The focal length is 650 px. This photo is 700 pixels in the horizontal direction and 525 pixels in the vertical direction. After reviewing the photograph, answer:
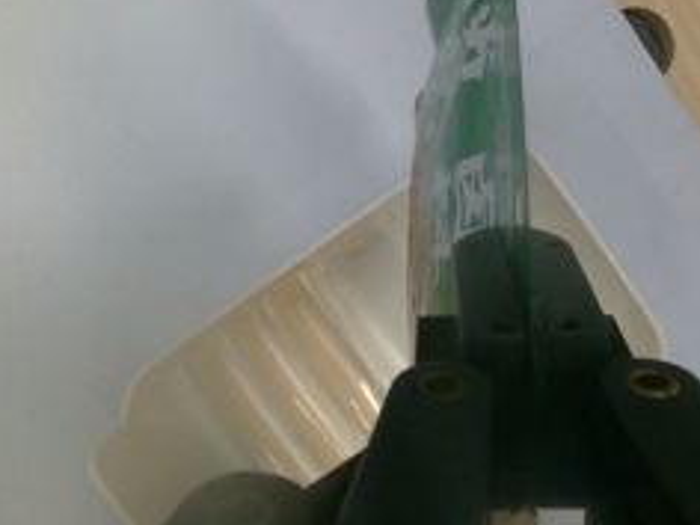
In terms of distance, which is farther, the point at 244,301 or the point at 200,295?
the point at 200,295

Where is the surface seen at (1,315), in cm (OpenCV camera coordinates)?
(-18.7, 2.9, 38.4)

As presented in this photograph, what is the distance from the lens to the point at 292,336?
0.36m

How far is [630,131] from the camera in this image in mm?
356

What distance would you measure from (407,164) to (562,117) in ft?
0.31

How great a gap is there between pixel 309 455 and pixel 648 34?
330mm

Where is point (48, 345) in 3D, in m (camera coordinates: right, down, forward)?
(-0.162, 0.045, 0.384)

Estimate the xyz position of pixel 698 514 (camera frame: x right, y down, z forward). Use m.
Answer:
(0.028, 0.021, 0.050)

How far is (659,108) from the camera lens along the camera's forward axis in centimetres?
35.4

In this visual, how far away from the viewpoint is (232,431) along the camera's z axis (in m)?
0.37

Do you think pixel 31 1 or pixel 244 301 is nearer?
pixel 244 301

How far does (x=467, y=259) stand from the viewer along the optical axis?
111 millimetres

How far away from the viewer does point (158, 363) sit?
1.088 feet

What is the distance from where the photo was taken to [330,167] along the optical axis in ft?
1.21

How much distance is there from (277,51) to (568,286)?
306 mm

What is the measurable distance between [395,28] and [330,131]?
6.9cm

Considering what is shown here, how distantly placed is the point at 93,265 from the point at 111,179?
0.158ft

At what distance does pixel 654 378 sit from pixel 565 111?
0.32 meters

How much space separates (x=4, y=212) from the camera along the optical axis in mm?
380

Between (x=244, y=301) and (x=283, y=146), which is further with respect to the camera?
(x=283, y=146)

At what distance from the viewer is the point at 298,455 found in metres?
0.37
